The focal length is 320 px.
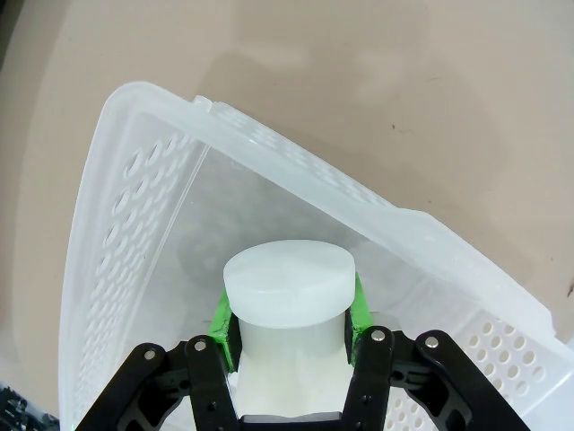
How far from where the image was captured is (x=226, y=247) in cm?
15.8

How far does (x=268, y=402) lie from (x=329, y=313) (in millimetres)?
49

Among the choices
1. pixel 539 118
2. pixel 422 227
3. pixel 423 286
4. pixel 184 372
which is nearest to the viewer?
pixel 422 227

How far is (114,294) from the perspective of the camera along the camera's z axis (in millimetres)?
129

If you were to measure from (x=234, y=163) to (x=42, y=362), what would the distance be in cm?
27.7

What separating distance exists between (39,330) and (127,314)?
0.116 m

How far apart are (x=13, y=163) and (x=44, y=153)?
0.098 feet

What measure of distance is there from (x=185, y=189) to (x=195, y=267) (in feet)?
0.142

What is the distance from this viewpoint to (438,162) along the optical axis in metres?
0.137

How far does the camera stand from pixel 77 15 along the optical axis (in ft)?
0.347

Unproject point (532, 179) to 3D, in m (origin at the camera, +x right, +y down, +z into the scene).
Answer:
(0.130, -0.024, 0.138)

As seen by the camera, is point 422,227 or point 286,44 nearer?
point 422,227

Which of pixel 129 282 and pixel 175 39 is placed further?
pixel 129 282

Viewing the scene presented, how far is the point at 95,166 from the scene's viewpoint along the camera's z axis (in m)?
0.064

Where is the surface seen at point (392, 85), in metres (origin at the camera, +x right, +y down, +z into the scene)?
(0.044, -0.058, 0.123)

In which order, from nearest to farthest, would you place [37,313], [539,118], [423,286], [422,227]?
[422,227] → [539,118] → [423,286] → [37,313]

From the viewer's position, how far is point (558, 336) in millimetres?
195

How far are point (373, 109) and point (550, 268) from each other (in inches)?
6.40

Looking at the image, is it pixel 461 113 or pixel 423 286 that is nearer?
pixel 461 113

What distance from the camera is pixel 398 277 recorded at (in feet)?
0.543

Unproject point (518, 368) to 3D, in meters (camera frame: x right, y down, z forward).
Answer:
(0.124, 0.078, 0.131)

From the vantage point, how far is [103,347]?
0.518ft

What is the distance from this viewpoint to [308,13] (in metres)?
0.110
